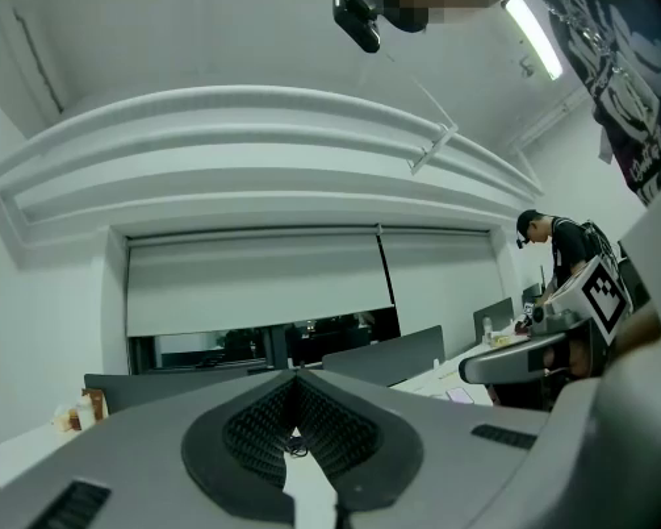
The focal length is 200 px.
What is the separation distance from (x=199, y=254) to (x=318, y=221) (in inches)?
30.86

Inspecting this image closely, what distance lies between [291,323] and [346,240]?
689 mm

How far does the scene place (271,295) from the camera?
3.658 ft

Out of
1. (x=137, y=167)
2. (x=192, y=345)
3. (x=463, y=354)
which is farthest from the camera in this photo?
(x=463, y=354)

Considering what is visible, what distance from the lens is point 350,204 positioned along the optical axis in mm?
1251

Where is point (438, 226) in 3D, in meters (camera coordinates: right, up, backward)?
(1.010, 0.351, -1.790)

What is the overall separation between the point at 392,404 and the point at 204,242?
127.6 centimetres

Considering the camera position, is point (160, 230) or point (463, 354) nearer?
point (160, 230)

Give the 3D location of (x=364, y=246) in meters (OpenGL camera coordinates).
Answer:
(0.249, 0.129, -1.457)

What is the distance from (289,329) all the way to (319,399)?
1135 mm

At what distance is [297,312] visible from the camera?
1.14 meters

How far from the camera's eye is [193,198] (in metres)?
0.92

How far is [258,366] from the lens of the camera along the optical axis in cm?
102.1

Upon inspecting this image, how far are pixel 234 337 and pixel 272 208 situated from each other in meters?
0.82

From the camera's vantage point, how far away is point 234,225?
3.589ft

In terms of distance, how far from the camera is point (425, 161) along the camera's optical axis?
3.839 feet

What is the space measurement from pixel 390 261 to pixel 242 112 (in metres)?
1.32

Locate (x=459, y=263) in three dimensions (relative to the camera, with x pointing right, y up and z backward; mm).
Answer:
(1254, 17, -1822)

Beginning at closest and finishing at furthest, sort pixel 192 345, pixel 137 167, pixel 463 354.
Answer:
pixel 137 167 → pixel 192 345 → pixel 463 354

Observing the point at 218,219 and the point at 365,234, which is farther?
the point at 365,234

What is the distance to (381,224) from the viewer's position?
1.52 m

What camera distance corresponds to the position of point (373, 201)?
133.5cm

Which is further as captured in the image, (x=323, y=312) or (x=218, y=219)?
(x=323, y=312)
